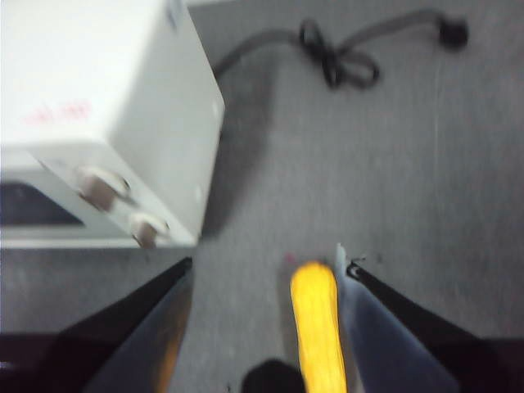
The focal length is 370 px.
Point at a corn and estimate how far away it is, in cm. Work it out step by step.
Position in the image: (318, 324)
Endpoints: (296, 330), (339, 326)
Size in the image = √((339 - 296)² + (330 - 326)²) = 43 px
Physical size ≈ 3.6 cm
Distance = focal length · physical size / size in the image = 370 · 3.6 / 43 = 31.0 cm
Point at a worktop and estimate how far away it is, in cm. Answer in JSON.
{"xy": [409, 188], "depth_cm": 40.5}
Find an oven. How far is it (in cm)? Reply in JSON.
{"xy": [89, 106], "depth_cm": 25.1}
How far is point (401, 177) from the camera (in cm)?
41.4
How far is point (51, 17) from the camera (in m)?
0.32
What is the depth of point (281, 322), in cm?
35.6
